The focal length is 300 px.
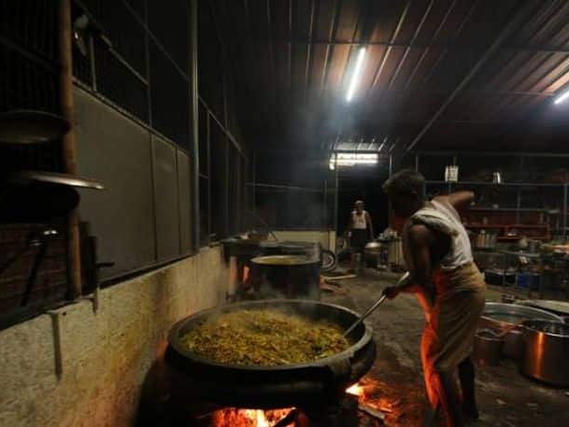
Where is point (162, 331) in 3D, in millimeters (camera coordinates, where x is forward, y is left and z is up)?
(2389, 968, -934)

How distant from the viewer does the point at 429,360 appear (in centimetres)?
237

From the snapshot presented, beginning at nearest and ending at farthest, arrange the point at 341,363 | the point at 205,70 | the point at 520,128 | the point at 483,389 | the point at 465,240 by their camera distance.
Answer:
1. the point at 341,363
2. the point at 465,240
3. the point at 483,389
4. the point at 205,70
5. the point at 520,128

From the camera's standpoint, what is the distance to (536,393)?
9.66ft

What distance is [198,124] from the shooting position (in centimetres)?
397

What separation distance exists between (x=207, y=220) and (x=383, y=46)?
14.3ft

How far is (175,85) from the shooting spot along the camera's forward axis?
3.28 meters

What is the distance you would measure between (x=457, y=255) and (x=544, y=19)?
496 centimetres

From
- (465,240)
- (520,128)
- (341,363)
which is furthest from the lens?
(520,128)

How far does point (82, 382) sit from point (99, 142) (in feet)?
4.25

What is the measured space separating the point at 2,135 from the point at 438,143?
10.8 meters

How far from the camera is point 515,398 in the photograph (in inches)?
113

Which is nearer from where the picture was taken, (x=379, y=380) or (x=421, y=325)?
(x=379, y=380)

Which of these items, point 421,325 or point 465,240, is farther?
point 421,325

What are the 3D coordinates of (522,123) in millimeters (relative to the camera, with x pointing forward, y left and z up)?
(8574, -6988, 2628)

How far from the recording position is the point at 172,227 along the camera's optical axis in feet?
9.59

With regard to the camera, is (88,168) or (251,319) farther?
(251,319)

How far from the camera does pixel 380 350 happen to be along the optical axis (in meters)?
3.82

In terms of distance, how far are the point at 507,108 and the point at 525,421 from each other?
25.8ft

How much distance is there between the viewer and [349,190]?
48.0 ft

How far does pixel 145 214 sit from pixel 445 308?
248cm

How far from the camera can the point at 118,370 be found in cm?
178

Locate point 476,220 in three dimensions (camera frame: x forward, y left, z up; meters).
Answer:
(10.05, -6.60, -0.25)
